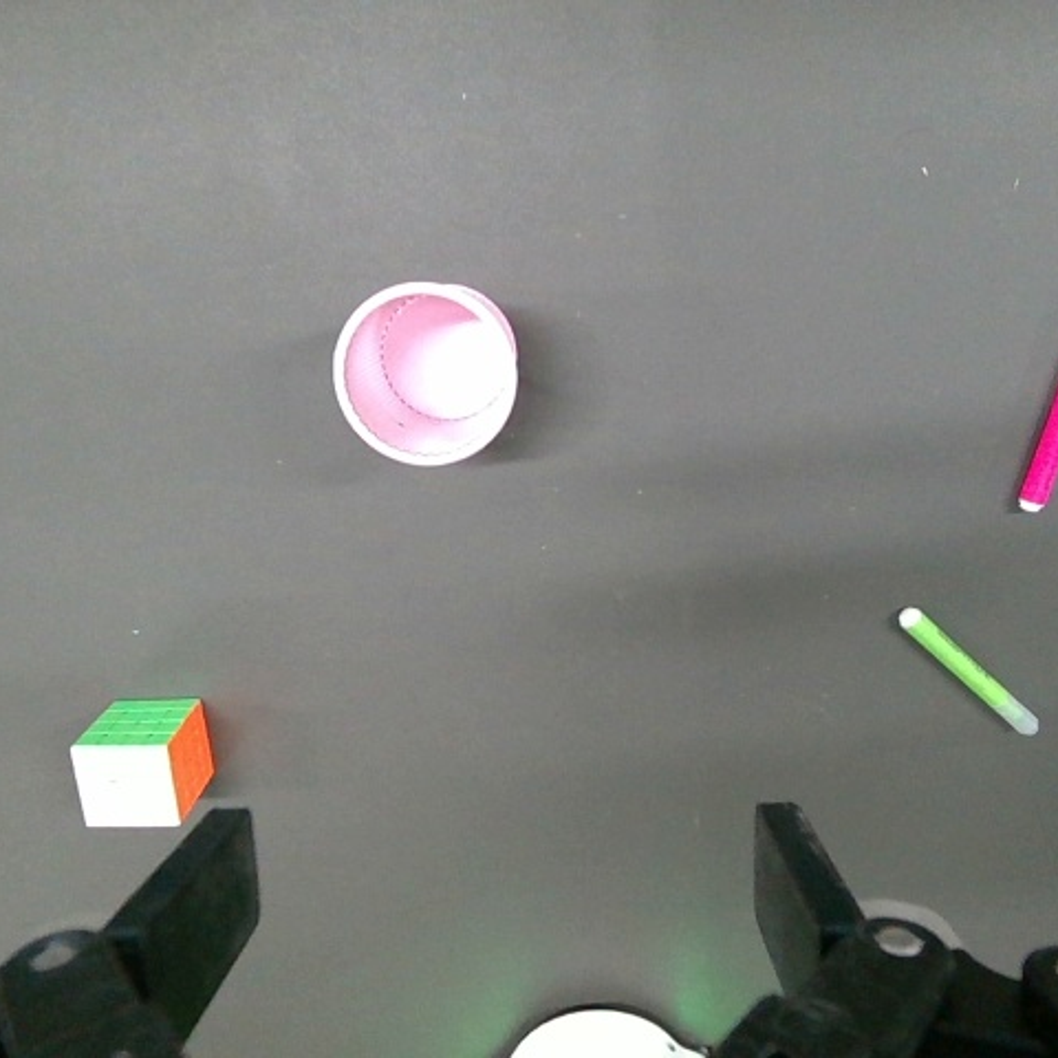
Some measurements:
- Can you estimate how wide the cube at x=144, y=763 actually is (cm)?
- 8.9 centimetres
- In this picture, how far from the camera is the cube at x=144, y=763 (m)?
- 0.533 metres
